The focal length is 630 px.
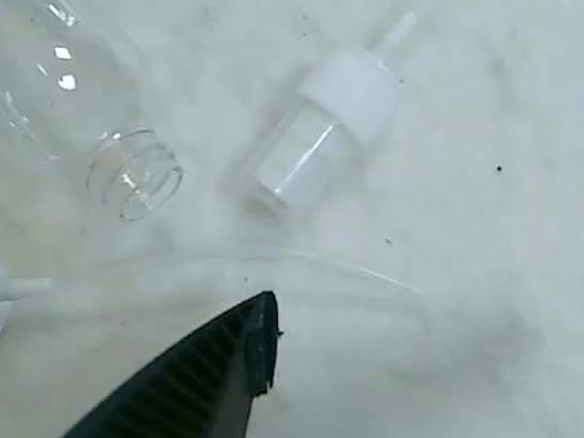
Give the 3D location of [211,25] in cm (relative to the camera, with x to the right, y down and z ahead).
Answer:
(-2.2, -5.4, 17.7)

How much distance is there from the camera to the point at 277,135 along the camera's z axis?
158 mm

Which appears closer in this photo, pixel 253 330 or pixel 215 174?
pixel 253 330

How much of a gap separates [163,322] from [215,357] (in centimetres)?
5.0

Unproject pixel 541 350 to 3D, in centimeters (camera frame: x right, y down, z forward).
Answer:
(5.9, 3.1, 14.7)

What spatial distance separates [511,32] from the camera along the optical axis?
0.544 feet

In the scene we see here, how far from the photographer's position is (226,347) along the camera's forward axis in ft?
0.386

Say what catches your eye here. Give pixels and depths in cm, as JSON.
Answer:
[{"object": "uncapped bottle", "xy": [21, 40], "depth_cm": 18.3}]

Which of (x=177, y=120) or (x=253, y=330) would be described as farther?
(x=177, y=120)

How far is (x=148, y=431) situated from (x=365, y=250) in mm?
78

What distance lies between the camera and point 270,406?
0.499ft

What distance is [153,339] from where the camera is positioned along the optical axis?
15.9 cm

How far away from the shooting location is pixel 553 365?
0.479 ft

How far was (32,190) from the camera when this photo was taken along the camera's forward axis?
172 mm

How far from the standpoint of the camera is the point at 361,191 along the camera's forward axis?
0.528 feet

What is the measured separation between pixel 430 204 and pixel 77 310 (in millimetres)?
93

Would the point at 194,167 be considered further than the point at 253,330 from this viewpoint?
Yes

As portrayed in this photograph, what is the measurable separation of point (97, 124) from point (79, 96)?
0.033 ft
